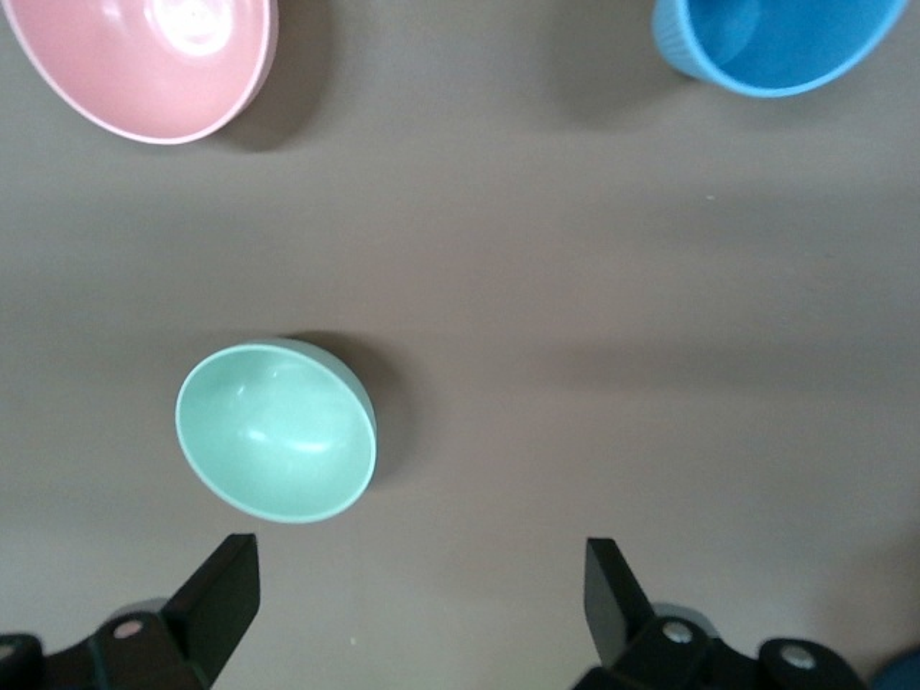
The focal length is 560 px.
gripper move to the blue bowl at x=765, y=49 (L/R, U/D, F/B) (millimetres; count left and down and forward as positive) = (-165, -196, +138)
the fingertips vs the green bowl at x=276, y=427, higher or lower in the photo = lower
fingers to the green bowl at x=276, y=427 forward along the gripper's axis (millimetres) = 251
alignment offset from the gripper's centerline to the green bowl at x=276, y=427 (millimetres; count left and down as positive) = (+127, +30)
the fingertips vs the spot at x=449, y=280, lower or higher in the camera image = lower
